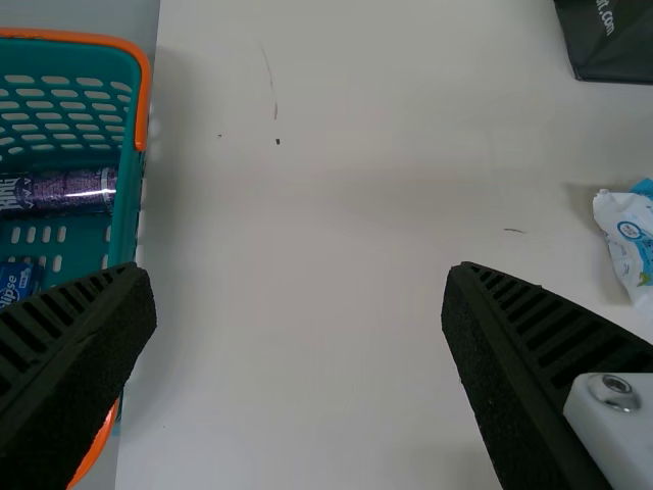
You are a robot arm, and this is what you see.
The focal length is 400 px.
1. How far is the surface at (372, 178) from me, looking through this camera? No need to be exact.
approximately 405 millimeters
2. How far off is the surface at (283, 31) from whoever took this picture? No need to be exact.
approximately 448 millimeters
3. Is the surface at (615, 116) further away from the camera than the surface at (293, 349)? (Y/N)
Y
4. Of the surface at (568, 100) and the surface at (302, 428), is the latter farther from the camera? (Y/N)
N
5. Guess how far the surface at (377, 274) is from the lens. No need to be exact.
approximately 375 millimeters
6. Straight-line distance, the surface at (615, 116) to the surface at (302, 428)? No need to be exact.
approximately 486 millimeters
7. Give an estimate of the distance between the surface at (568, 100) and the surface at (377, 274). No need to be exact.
approximately 318 millimeters
